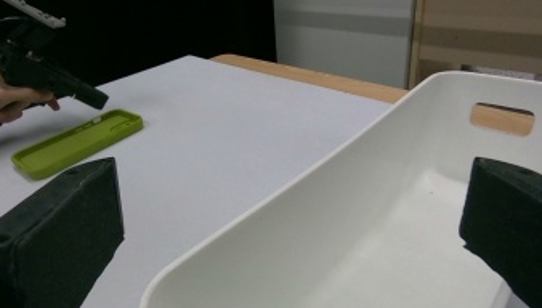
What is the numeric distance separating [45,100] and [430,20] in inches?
54.48

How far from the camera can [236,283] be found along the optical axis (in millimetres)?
164

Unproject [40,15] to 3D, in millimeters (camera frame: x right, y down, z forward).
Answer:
(-283, -171, 412)

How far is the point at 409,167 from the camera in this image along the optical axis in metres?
0.287

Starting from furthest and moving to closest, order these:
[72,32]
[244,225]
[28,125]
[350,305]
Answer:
[72,32]
[28,125]
[350,305]
[244,225]

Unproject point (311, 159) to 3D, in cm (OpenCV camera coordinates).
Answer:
(4.2, 0.6, 35.9)

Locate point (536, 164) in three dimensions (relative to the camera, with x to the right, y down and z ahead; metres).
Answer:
(0.195, 0.008, 0.262)

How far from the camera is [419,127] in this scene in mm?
275

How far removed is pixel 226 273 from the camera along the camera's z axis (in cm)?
15.7

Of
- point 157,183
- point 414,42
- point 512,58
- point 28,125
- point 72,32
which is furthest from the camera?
point 414,42

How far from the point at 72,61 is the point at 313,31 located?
3.615 feet

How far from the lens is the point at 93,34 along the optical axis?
104.2 centimetres

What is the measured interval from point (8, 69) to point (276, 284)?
41.7 centimetres

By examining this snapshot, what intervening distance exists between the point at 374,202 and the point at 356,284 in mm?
59

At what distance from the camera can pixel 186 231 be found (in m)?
0.286

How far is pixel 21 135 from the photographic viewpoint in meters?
0.482

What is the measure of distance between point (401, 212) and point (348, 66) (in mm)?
1488

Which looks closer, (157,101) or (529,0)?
(157,101)

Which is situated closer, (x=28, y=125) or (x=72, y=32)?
(x=28, y=125)

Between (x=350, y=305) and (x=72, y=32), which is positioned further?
(x=72, y=32)

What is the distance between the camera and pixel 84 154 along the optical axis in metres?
0.406

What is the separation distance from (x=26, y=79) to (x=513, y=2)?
4.626ft

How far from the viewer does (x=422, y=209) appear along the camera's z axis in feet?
0.922
